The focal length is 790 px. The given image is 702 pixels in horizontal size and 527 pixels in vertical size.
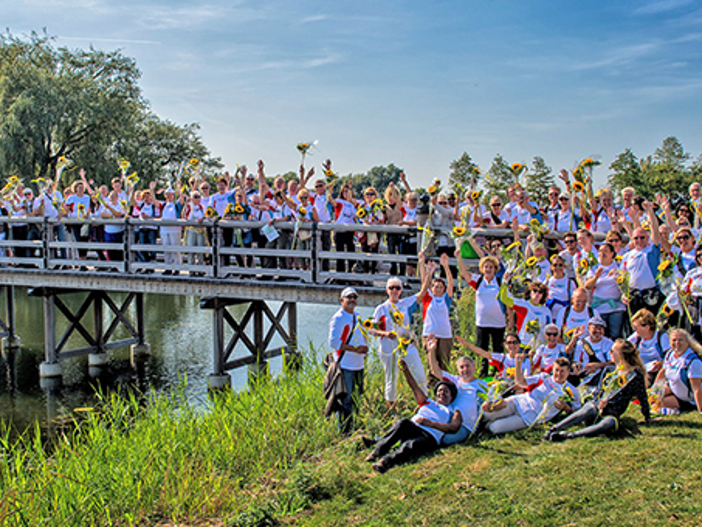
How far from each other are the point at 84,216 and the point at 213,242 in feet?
10.4

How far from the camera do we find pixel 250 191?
14.0m

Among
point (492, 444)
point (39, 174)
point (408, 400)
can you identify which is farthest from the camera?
point (39, 174)

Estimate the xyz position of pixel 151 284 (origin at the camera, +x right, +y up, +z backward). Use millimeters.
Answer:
(-3620, -380, -14102)

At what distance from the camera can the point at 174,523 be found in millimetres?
6553

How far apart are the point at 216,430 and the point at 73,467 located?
4.96 ft

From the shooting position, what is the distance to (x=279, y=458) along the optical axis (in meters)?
8.01

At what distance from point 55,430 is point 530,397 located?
322 inches

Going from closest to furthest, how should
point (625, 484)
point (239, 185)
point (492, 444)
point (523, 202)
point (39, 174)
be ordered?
point (625, 484), point (492, 444), point (523, 202), point (239, 185), point (39, 174)

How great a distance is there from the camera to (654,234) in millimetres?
8847

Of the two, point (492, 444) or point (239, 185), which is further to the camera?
point (239, 185)

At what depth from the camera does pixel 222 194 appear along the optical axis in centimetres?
1360

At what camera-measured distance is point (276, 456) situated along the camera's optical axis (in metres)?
8.10

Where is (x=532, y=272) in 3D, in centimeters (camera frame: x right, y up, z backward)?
(208, -10, -943)

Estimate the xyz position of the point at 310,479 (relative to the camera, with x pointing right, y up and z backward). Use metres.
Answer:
(-0.36, -1.90, -6.96)

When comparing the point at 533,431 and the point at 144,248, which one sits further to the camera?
the point at 144,248

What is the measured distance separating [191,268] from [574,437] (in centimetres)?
822

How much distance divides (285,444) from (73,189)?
29.2 feet

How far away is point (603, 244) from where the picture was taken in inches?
352

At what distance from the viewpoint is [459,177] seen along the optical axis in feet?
259

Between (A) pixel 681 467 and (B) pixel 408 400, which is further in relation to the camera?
(B) pixel 408 400

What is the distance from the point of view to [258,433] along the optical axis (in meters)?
8.32

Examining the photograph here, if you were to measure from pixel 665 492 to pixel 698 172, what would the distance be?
68.7m
